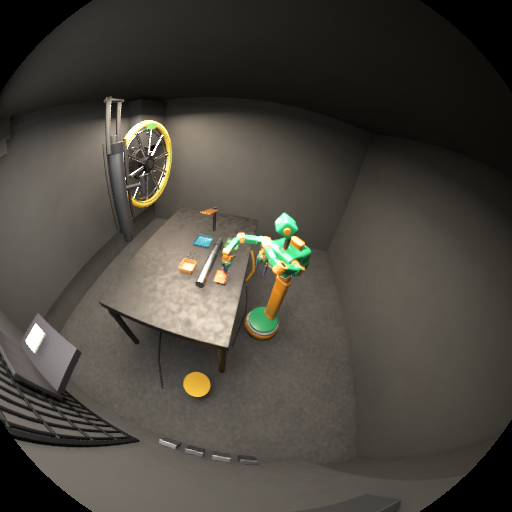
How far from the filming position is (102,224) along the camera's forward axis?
2.007 meters

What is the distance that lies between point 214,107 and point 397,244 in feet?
10.706

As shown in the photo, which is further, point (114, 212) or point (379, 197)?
point (379, 197)

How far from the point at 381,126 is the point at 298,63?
151.9 centimetres

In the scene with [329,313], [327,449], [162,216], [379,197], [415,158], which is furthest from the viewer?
[162,216]

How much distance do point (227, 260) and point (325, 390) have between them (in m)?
1.809

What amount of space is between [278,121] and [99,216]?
3.054m

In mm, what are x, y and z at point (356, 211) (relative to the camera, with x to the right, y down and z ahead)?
(1663, -737, 2656)

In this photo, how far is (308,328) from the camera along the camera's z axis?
223.9cm

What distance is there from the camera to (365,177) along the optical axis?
2410mm

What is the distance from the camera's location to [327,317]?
7.923 feet

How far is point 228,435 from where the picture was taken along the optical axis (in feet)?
3.660

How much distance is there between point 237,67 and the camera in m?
0.838

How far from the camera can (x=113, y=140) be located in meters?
0.994

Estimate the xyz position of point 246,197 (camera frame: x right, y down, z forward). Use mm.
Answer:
(-174, -1071, 3233)

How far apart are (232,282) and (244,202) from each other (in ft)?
7.000

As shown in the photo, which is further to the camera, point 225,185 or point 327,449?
point 225,185

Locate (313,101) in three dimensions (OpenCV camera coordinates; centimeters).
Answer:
(66.7, -179.2, 151.5)

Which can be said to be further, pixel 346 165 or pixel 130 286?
pixel 346 165

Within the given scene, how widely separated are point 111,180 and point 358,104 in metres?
2.314

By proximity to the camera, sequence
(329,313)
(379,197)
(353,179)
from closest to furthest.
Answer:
(379,197) → (329,313) → (353,179)

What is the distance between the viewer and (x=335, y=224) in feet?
10.907

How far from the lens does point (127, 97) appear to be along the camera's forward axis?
139.9cm
